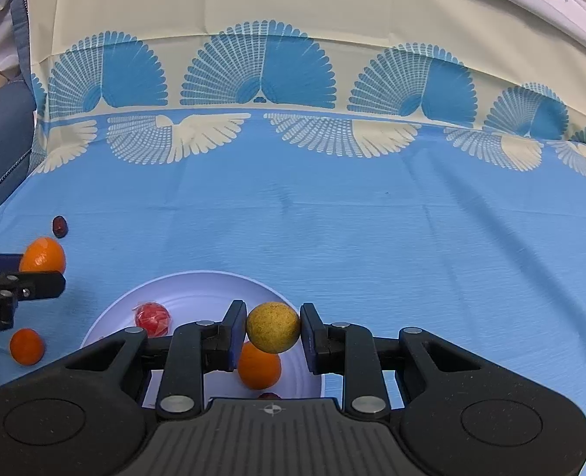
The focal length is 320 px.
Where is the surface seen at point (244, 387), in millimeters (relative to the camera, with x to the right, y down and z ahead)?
(-36, 117, 234)

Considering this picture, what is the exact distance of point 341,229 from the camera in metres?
0.37

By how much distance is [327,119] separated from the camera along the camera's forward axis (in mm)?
553

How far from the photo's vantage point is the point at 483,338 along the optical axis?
26.1 centimetres

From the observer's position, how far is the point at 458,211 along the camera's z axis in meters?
0.39

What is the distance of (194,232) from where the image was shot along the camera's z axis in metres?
0.37

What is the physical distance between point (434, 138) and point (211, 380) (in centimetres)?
52.2

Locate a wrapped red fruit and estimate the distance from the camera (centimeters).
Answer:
(152, 318), 24.9 centimeters

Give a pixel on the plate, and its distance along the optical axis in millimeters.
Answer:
(198,286), 290 millimeters

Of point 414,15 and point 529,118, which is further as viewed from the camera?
point 529,118

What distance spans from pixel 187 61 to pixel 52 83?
0.961ft

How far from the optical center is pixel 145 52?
47.9 cm

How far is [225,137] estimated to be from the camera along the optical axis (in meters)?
0.51

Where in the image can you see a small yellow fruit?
[273, 327]

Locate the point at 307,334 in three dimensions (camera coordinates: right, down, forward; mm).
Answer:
(5, 35, 116)

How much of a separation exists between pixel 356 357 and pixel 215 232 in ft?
1.00

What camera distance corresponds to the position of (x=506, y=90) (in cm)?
53.3

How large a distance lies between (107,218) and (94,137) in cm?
27.0

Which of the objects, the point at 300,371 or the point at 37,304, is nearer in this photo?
the point at 300,371

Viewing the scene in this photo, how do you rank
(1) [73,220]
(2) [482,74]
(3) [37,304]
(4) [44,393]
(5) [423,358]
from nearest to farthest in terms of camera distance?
(4) [44,393] < (5) [423,358] < (3) [37,304] < (1) [73,220] < (2) [482,74]

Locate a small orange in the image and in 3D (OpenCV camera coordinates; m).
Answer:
[26, 347], at (-0.248, 0.105, 0.216)
